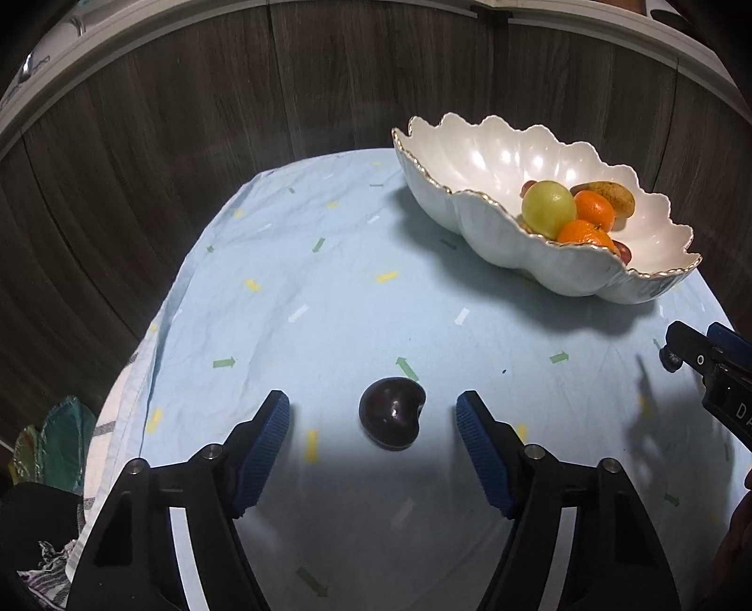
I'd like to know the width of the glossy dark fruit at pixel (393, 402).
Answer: Roughly 0.025 m.
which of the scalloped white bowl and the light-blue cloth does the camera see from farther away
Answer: The scalloped white bowl.
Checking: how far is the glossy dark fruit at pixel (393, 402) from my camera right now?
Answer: Roughly 0.112 m.
